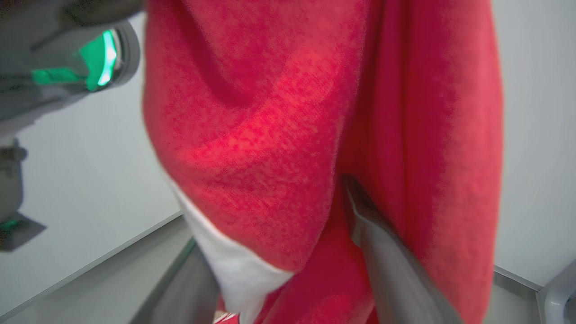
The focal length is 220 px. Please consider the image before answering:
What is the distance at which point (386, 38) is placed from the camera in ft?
0.222

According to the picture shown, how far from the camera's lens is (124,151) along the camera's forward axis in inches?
19.36

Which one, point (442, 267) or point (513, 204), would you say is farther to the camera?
point (513, 204)

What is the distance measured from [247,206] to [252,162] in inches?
0.59

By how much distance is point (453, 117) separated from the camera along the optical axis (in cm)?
5.8

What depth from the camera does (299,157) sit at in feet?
0.218

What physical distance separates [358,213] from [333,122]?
36 mm

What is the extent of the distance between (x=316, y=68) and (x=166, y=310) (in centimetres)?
7.3

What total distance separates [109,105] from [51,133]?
10.7 centimetres

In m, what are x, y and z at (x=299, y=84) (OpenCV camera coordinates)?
(0.003, -0.021, 0.061)

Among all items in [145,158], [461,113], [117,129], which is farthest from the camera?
[145,158]

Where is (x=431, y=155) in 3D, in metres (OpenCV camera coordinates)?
(0.042, -0.002, 0.063)

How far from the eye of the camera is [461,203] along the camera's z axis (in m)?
0.061

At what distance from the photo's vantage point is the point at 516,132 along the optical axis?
43.0 centimetres

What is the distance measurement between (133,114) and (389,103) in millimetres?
557

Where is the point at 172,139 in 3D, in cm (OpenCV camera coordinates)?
(-3.0, -0.6, 5.7)

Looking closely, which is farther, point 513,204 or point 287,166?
point 513,204

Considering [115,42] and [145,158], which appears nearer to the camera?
[115,42]

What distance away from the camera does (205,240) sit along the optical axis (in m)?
0.068

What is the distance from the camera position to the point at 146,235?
2.026 ft

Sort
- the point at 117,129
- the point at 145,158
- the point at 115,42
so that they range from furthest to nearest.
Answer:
the point at 145,158, the point at 117,129, the point at 115,42

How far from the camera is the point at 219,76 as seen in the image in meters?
0.056
